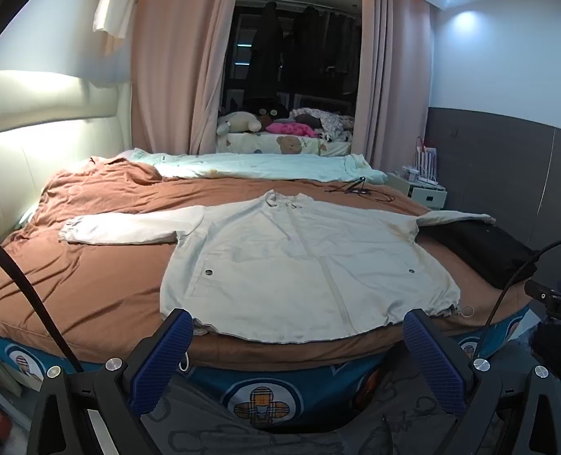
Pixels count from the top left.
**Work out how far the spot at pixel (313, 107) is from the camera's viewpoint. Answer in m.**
2.229

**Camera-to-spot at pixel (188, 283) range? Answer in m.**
0.436

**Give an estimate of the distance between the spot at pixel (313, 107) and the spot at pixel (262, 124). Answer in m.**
0.590

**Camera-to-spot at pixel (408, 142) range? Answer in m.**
1.840

